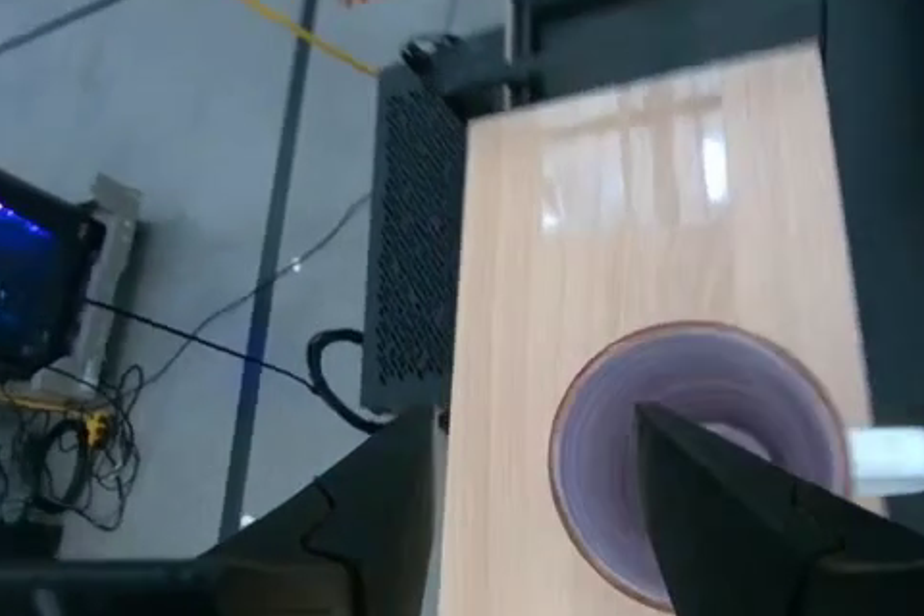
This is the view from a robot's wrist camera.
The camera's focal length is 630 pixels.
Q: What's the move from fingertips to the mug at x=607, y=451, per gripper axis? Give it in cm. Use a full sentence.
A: The hand-frame displacement from the fingertips to the mug at x=607, y=451 is 3.2 cm right, 5.5 cm down and 8.5 cm forward.
